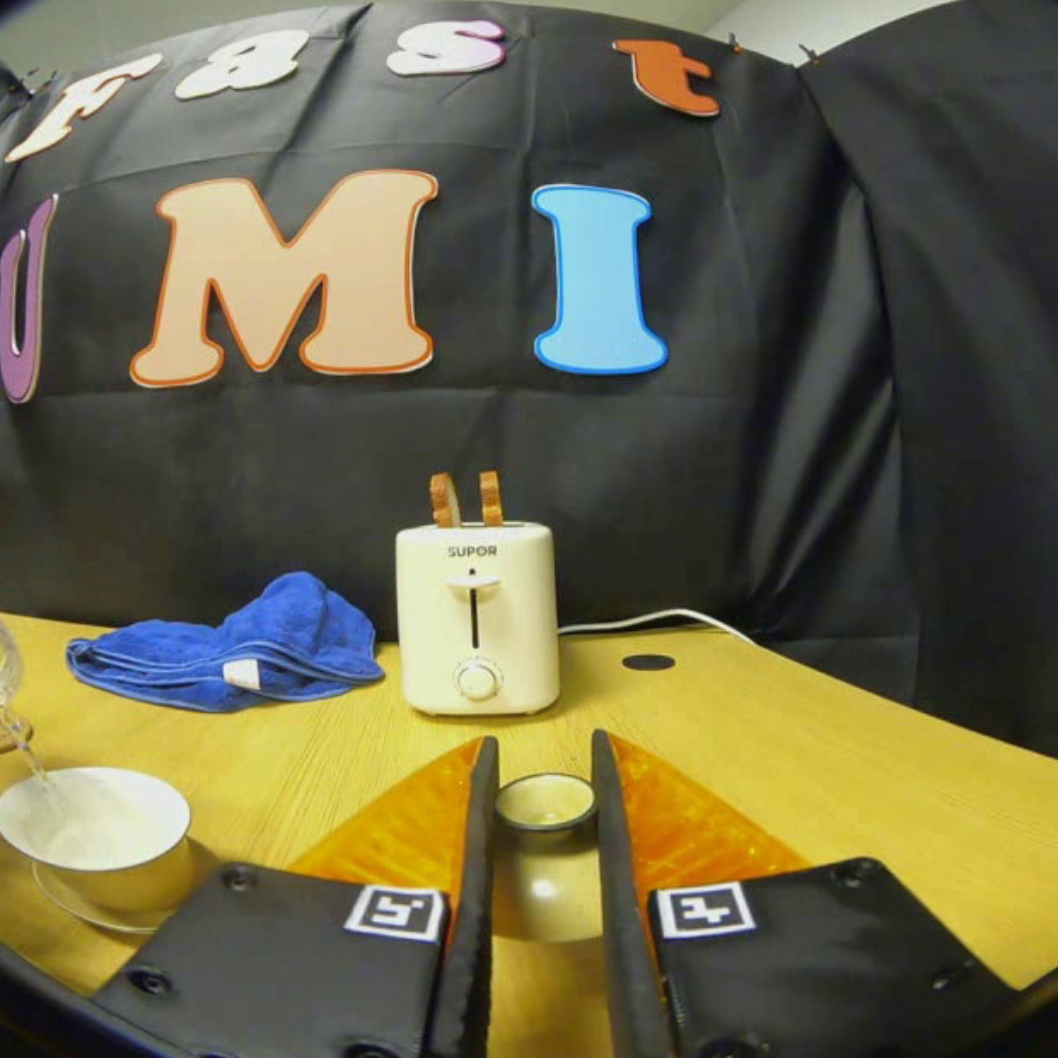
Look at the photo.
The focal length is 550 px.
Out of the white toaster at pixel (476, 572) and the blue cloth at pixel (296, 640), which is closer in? The white toaster, I think.
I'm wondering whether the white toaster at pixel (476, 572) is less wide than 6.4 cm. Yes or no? no
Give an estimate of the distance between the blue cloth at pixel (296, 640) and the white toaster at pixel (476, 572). That's roughly 9.1 in.
